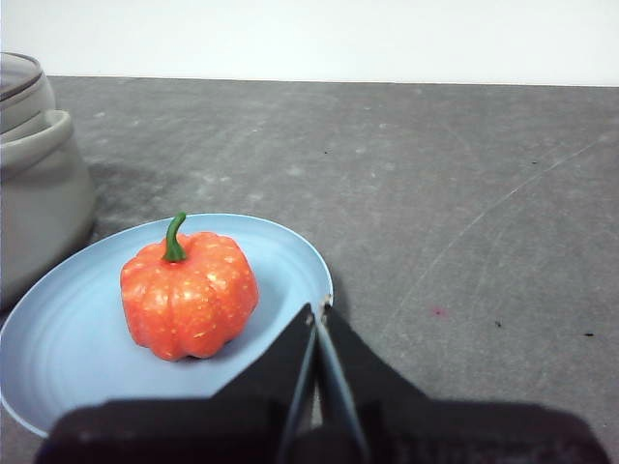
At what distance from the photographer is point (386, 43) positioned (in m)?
0.706

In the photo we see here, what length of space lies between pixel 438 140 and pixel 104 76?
66.5 centimetres

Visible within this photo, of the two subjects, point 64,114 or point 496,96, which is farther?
point 496,96

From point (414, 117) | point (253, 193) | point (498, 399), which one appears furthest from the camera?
point (414, 117)

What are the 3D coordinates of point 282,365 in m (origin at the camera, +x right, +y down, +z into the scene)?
(-0.007, 0.028, 0.090)

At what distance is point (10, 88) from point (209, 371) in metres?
0.219

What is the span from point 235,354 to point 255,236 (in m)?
0.107

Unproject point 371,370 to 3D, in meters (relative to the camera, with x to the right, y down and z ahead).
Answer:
(0.011, 0.028, 0.088)

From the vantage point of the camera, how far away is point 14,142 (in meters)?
0.244

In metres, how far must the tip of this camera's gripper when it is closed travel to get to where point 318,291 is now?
0.158

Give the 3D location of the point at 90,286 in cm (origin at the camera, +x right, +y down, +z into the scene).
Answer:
(-16.4, 4.0, 31.6)

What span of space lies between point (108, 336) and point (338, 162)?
0.295 m

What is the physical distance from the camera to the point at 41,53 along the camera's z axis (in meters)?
0.859

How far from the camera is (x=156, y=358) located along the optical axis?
0.268 m

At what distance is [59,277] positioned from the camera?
12.01 inches

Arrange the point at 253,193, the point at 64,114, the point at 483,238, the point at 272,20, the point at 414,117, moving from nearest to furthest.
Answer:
the point at 64,114, the point at 483,238, the point at 253,193, the point at 414,117, the point at 272,20

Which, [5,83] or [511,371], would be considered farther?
[5,83]

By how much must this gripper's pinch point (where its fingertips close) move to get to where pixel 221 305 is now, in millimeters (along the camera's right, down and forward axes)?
(-53, 16, 112)

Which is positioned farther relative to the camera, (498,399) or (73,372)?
(73,372)

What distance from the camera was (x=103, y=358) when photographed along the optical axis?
26.9 centimetres

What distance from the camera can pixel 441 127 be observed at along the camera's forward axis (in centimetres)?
55.6

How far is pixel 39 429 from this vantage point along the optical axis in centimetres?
20.9

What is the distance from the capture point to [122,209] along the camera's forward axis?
0.421m

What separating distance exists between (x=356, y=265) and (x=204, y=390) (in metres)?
0.144

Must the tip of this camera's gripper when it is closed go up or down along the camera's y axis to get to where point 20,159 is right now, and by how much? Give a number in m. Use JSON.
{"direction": "up", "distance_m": 0.067}

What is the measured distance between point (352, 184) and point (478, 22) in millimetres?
401

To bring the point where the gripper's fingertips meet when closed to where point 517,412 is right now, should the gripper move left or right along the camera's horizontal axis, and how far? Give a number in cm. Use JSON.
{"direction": "right", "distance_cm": 2.6}
